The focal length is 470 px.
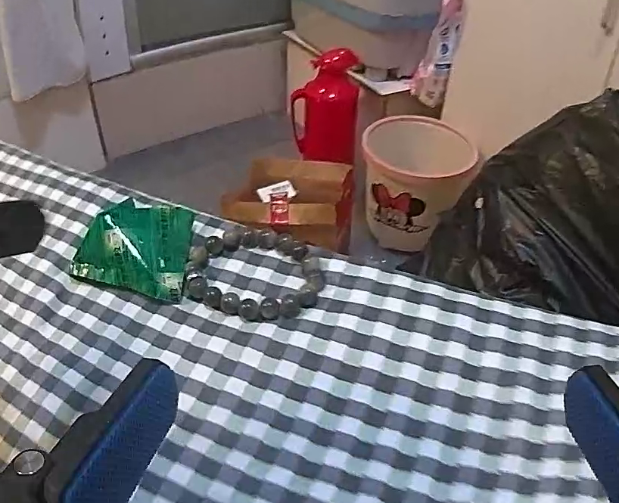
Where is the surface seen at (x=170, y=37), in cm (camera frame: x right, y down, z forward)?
(-39.4, -57.1, 114.2)

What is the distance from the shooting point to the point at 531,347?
23.2 cm

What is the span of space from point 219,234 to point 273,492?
0.560 ft

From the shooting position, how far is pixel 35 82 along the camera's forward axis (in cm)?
93.7

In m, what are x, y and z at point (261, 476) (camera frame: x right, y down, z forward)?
(-0.024, 0.100, 0.191)

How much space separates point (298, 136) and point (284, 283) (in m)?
0.796

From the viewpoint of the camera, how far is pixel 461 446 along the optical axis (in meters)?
0.199

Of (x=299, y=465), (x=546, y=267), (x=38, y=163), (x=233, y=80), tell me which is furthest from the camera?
(x=233, y=80)

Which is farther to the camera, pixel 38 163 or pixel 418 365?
pixel 38 163

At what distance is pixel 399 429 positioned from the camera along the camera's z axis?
0.686ft

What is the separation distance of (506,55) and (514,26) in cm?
6.1

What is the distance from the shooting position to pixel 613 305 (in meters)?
0.561

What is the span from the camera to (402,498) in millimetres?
183

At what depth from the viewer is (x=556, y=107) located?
2.277ft

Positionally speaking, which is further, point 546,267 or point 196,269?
point 546,267

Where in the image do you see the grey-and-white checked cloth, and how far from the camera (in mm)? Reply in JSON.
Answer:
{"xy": [374, 479], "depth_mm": 191}

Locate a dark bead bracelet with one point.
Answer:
[260, 274]

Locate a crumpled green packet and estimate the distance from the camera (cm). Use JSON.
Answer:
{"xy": [135, 248], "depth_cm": 26.5}

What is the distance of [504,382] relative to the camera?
21.9 centimetres

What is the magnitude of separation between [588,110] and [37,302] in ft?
2.254
